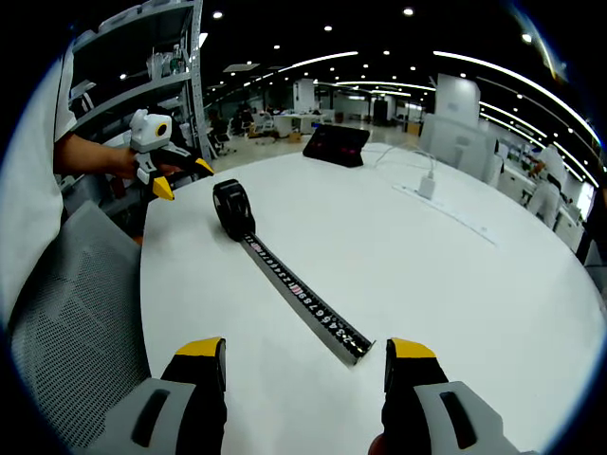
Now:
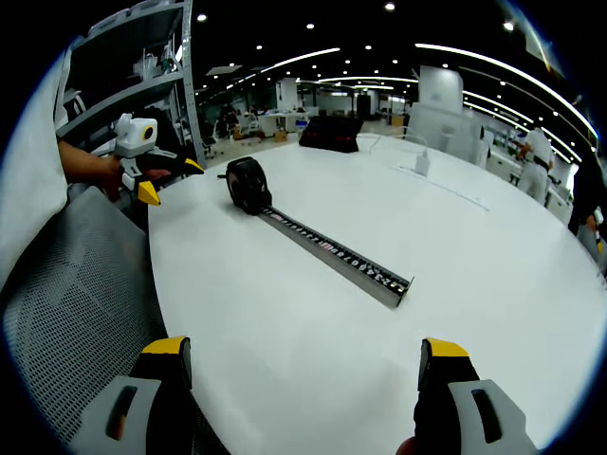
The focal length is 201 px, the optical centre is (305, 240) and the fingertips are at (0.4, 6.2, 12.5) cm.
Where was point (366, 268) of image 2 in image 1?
[330, 321]
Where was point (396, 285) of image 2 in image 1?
[357, 344]
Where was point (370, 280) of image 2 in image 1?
[331, 334]
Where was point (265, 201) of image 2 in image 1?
[248, 227]
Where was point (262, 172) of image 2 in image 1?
[245, 198]
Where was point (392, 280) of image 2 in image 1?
[353, 337]
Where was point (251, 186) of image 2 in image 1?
[232, 212]
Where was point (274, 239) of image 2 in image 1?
[250, 271]
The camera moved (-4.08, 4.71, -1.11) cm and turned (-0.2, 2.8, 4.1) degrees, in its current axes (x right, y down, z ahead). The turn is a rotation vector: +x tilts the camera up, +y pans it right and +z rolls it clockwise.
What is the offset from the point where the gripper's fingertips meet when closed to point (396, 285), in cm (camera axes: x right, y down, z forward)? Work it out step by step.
In image 1: (357, 344)
Lens distortion: too large to triangulate
Depth ~ 17.1 cm
Right of the camera ~ 8.5 cm
Down from the camera ~ 4.2 cm
From the fingertips = (right, down, depth) - fingertips = (8.5, 4.2, 17.1) - (0.4, 6.2, 12.5) = (8.1, -2.0, 4.6) cm
If I closed now, would that point be between the fingertips? no
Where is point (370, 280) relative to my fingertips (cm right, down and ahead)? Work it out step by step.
In image 1: (331, 334)
Lens distortion: too large to triangulate
Depth ~ 18.2 cm
Right of the camera ~ 6.2 cm
Down from the camera ~ 3.8 cm
From the fingertips = (right, down, depth) - fingertips = (6.2, 3.8, 18.2) - (0.4, 6.2, 12.5) = (5.8, -2.4, 5.7) cm
If I closed now, would that point be between the fingertips? no
